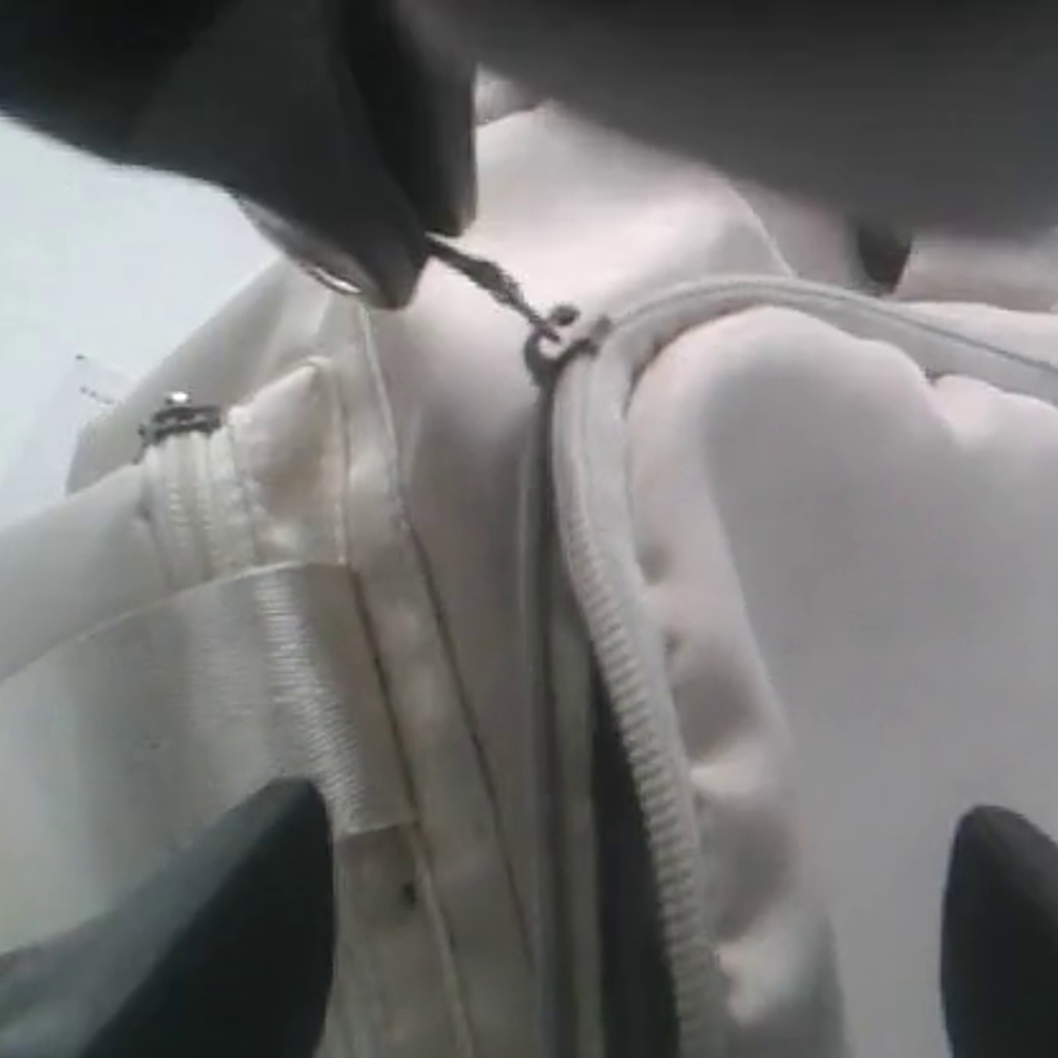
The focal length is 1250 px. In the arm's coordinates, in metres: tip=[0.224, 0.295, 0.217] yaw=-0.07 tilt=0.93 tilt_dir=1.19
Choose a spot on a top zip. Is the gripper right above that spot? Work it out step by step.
Top zip: pixel (639, 715)
Spot straight below the gripper: (490, 980)
Offset right in the picture ≈ 0.001 m
Offset up in the picture ≈ 0.019 m
Picture right, in the arm's axes = (cos(yaw), sin(yaw)) = (cos(-0.07), sin(-0.07)) = (0.998, -0.070)
Picture up, in the arm's axes = (-sin(yaw), cos(yaw)) = (0.070, 0.998)
Move = offset right * picture right + offset up * picture up = 0.001 * (0.998, -0.070) + 0.019 * (0.070, 0.998) = (0.002, 0.019) m
New position = tip + move = (0.224, 0.295) + (0.002, 0.019) = (0.226, 0.314) m
Distance to move = sqrt(0.002^2 + 0.019^2) = 0.019 m
Lined up (within 0.02 m)? 0.019 < 0.02, so yes
